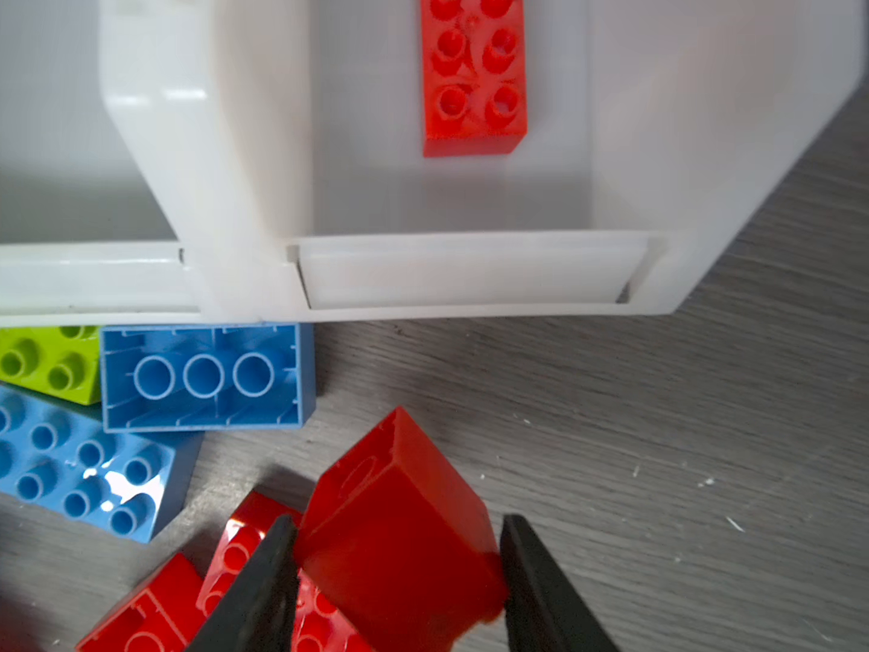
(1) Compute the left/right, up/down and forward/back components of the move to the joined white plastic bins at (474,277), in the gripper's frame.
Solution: Right 2.1cm, then up 4.3cm, then forward 4.0cm.
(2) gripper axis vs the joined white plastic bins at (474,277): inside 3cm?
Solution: No.
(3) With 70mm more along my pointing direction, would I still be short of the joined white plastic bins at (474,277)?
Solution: No.
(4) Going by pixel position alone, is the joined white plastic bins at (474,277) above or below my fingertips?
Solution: Above.
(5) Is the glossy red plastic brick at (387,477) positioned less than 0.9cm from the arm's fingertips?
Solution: No.
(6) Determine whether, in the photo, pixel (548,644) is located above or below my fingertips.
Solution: Below.
